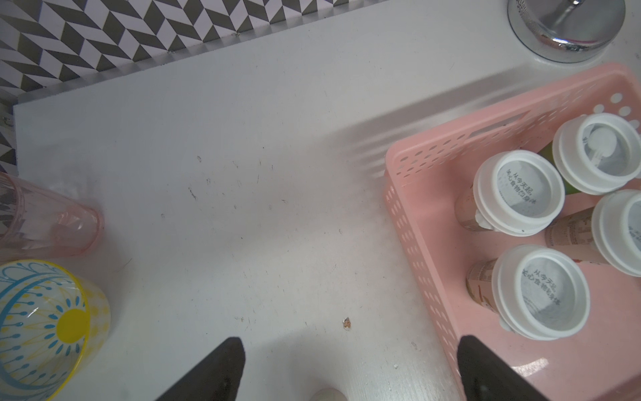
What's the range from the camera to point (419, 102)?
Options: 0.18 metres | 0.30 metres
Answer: 0.30 metres
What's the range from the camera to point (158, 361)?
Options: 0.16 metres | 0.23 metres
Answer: 0.23 metres
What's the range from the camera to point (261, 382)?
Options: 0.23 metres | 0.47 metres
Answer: 0.23 metres
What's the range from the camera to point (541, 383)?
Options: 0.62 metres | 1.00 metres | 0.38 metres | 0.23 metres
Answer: 0.23 metres
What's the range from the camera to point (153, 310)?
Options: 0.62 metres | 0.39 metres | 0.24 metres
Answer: 0.24 metres
